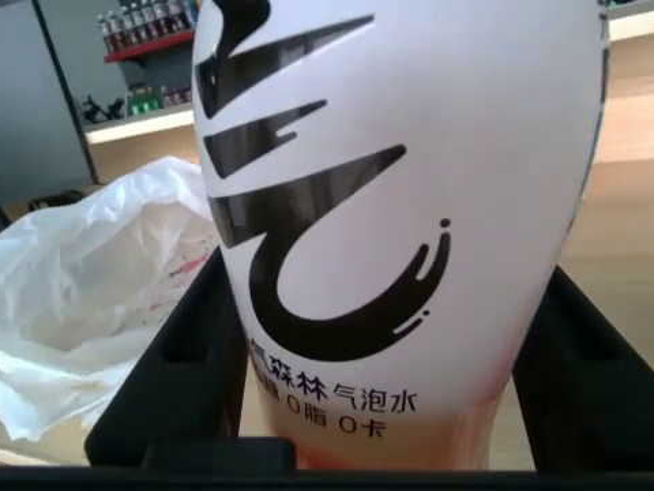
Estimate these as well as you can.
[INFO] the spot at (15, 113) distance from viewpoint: 0.777 m
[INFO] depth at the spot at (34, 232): 0.467 m
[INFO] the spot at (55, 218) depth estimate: 0.485 m
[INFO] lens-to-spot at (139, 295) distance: 0.569 m
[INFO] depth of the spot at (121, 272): 0.569 m
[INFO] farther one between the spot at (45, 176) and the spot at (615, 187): The spot at (45, 176)
